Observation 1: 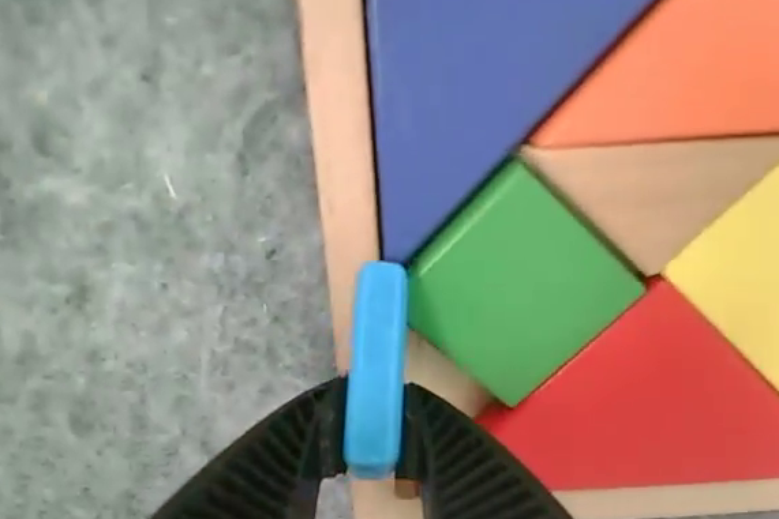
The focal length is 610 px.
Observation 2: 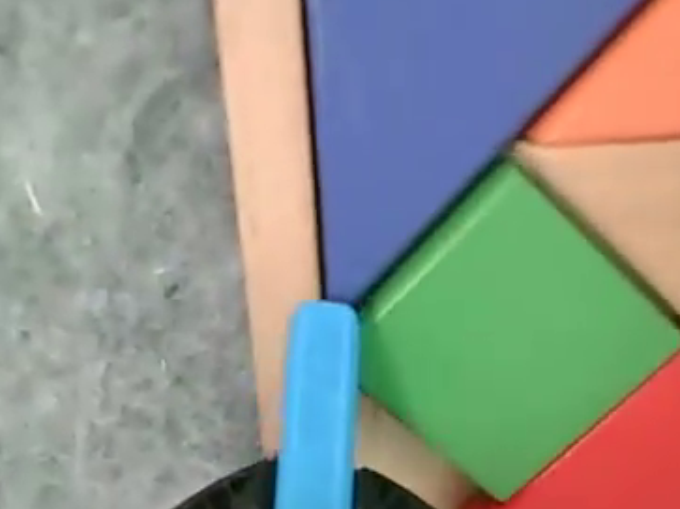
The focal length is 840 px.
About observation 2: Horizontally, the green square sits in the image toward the right.
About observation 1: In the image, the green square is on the right.
